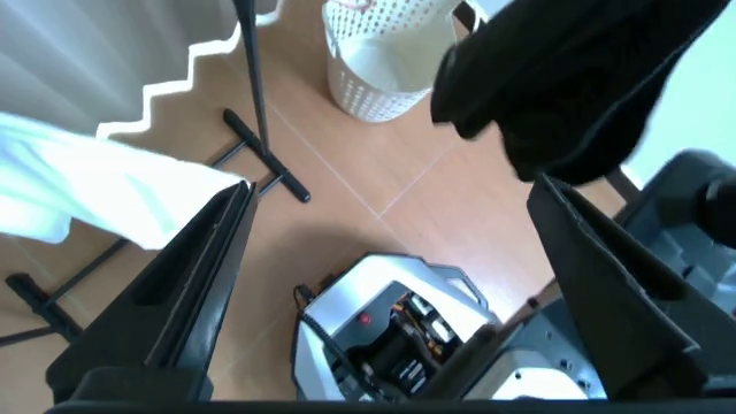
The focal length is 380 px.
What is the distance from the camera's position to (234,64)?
1287 mm

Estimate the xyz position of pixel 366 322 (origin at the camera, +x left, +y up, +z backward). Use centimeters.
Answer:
(-0.3, -31.0, -98.1)

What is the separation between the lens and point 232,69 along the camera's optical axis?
1.284 meters

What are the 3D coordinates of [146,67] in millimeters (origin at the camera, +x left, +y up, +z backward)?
(632, 395, -1083)

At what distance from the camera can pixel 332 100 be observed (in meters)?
1.342

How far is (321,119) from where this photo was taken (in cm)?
132.4

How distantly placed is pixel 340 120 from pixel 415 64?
1.091 ft

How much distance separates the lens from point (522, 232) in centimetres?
140.6

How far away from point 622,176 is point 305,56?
127.2 cm

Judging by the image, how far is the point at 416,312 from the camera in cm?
109.8

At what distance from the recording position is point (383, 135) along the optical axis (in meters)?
1.365

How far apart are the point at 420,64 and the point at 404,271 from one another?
0.741 meters

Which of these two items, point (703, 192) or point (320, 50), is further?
point (320, 50)

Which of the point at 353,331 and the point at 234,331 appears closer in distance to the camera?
the point at 353,331

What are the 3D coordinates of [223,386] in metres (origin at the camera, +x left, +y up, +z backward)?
(0.419, -0.543, -1.103)

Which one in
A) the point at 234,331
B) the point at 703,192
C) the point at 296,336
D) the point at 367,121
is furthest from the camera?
the point at 367,121

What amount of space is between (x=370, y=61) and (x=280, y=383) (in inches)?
44.77

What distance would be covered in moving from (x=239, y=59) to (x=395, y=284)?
3.031ft

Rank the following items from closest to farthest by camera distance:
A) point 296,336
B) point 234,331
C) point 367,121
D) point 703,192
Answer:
point 703,192 → point 296,336 → point 234,331 → point 367,121

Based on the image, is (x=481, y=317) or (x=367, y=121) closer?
(x=481, y=317)

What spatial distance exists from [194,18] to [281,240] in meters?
0.706

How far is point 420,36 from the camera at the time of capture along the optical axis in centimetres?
128.0

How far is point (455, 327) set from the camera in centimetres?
103.8
